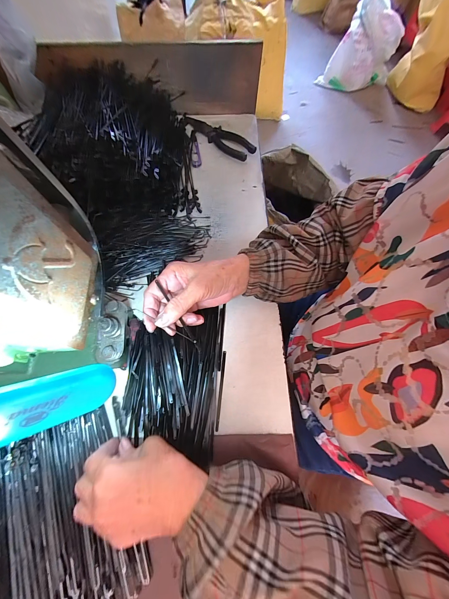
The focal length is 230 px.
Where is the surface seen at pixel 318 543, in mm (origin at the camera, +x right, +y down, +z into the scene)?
(80, 207, 194)

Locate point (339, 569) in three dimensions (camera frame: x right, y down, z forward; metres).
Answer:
(0.090, 0.212, 0.180)

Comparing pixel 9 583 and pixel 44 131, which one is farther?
pixel 44 131

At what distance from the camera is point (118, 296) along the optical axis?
35.6 cm

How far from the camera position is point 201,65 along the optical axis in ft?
1.458

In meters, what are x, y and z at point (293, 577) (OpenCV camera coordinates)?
(0.053, 0.213, 0.176)

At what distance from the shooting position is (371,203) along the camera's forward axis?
0.915 feet

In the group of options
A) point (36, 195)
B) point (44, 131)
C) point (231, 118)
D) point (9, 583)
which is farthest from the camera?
point (231, 118)

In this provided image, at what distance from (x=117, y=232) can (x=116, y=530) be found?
37.0cm

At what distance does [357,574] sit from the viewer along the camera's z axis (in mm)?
191

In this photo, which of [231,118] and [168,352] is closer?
[168,352]

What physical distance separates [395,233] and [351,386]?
176mm

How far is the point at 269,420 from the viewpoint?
0.294 m

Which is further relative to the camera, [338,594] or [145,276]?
[145,276]

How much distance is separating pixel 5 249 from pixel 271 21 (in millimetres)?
2086

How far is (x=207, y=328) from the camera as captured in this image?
0.331 meters

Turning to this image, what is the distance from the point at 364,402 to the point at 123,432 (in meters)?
0.283

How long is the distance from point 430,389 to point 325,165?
5.693ft

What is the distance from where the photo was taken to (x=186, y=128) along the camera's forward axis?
0.491 metres

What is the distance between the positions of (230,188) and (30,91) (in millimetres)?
397

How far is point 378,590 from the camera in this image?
0.177m

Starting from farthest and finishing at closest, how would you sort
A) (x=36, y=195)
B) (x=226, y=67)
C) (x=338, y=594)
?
(x=226, y=67)
(x=338, y=594)
(x=36, y=195)

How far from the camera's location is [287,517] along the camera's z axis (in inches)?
8.74
